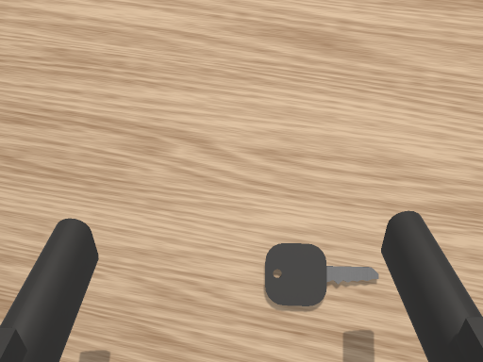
Does the extended centerline of the gripper come within 2.4 centimetres of the key? no
How big is the sideways gap from the hand to the surface at (38, 105), and which way? Round it. Don't use digits. ten centimetres left
Measure how far the surface at (252, 272) is from the gripper's fingertips. Round it. Don't use digits. five centimetres
How far must I push the gripper forward so the fingertips line up with the key? Round it. Don't use digits. two centimetres
State the lateral offset of the surface at (437, 87) with respect to the gripper tips. Round it. Don't use digits. ten centimetres right
